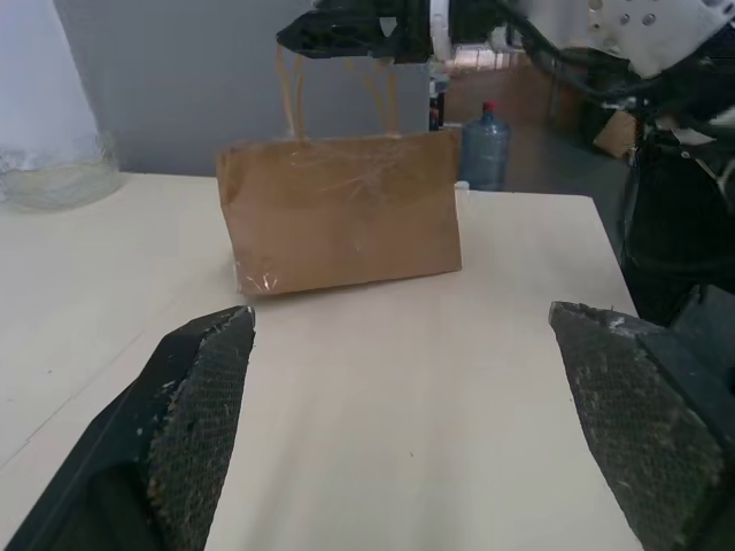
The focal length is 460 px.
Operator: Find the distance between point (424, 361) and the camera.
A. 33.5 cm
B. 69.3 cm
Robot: A.
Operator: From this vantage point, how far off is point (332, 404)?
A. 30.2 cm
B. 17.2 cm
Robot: A.
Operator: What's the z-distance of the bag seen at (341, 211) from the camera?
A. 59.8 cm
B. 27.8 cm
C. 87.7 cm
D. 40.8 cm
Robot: D.
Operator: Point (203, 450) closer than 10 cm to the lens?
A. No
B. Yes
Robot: B.
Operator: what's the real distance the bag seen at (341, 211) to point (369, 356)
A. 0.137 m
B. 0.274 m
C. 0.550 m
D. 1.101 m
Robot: A.
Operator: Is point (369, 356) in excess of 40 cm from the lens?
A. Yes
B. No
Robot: B.
